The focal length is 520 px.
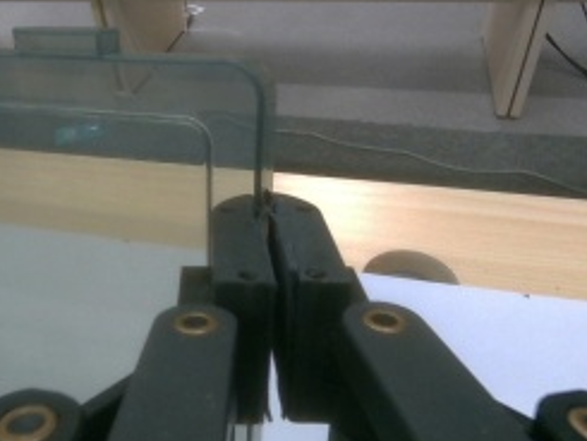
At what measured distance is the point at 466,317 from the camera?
0.249 m

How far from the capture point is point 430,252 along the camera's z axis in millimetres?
306

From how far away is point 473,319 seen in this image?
24.7 centimetres

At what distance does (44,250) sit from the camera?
15.9cm

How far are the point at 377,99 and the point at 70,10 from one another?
150.8 centimetres

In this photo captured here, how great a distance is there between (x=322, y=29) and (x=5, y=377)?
2.069 m

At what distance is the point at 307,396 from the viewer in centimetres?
8.0

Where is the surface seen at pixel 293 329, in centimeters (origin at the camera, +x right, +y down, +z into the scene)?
(0.0, 1.6, 7.9)

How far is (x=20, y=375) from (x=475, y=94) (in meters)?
1.694

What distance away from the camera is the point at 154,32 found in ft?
5.933

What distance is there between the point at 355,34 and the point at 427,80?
0.419 m

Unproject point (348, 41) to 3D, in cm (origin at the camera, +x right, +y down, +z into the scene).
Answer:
(19.9, -66.9, 197.9)

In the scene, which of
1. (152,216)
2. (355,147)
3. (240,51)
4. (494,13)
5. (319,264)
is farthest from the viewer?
(240,51)

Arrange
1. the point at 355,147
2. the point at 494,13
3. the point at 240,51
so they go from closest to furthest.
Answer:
the point at 355,147 < the point at 494,13 < the point at 240,51

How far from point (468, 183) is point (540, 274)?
44.07 inches

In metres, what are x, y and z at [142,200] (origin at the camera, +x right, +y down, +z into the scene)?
(-0.044, -0.006, 0.147)

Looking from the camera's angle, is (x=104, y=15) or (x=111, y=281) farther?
(x=104, y=15)

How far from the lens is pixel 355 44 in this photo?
1967mm

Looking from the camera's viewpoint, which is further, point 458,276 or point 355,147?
point 355,147

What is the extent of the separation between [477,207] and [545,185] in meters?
1.133

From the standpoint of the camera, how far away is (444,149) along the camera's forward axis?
1469 mm

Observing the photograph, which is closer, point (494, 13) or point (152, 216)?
point (152, 216)

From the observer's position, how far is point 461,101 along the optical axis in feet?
5.409
